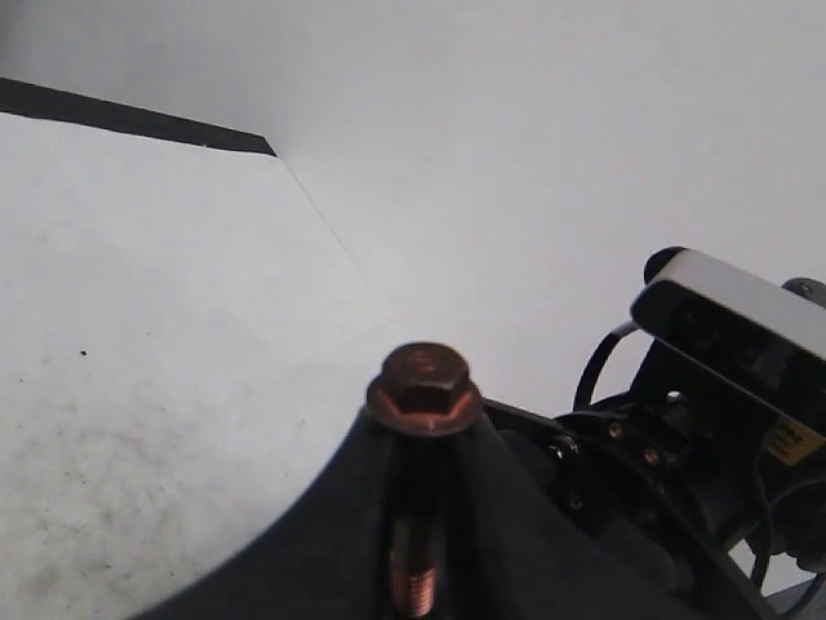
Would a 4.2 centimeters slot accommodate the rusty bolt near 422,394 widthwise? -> Yes.
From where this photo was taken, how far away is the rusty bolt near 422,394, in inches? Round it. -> 4 inches, roughly.
